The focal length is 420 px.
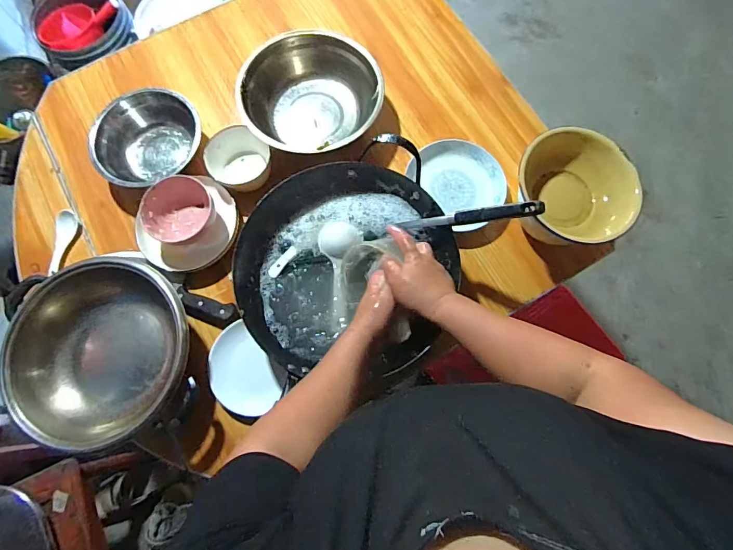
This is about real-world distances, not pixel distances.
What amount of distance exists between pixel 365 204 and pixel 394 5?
49.8 centimetres

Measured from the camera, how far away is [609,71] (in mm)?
1758

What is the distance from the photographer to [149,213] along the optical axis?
702 mm

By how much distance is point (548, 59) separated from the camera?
5.731 feet

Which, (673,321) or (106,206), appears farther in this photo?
(673,321)

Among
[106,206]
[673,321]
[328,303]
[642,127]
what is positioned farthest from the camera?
[642,127]

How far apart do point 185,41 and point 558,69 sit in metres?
1.52

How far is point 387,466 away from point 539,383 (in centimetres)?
22.3

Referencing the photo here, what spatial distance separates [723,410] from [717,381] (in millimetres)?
91

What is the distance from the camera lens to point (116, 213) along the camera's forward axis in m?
0.75

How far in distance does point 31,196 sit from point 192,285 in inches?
14.20

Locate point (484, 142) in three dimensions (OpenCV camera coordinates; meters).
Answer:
(0.227, -0.256, 0.805)

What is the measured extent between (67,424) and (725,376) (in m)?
1.81

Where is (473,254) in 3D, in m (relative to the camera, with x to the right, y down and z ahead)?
(0.187, -0.036, 0.732)

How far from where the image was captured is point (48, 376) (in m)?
0.63

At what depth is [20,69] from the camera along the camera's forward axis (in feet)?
4.49

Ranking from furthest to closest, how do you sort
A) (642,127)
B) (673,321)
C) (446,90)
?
1. (642,127)
2. (673,321)
3. (446,90)

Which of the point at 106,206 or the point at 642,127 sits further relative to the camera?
the point at 642,127

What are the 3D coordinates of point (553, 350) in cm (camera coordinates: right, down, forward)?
(19.5, 7.9, 43.6)

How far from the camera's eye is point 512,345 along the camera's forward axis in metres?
0.47

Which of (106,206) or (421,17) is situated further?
(421,17)

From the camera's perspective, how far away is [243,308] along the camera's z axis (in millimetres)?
610

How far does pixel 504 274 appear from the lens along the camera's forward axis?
0.73 meters
